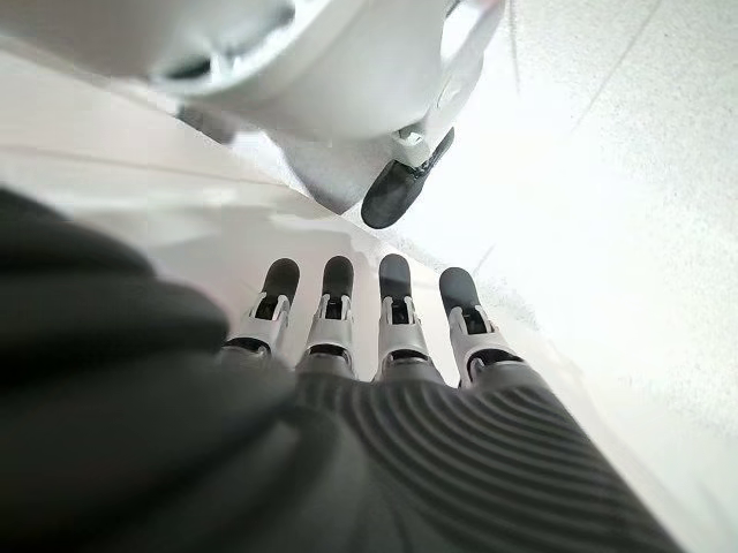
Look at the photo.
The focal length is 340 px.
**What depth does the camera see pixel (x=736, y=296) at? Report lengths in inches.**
17.1

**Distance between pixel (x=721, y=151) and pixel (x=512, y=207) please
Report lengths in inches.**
9.8

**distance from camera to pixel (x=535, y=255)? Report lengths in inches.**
19.0

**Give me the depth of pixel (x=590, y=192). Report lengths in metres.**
0.455

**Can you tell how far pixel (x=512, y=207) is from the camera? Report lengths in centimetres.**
47.9

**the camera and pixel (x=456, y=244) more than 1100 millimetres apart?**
No

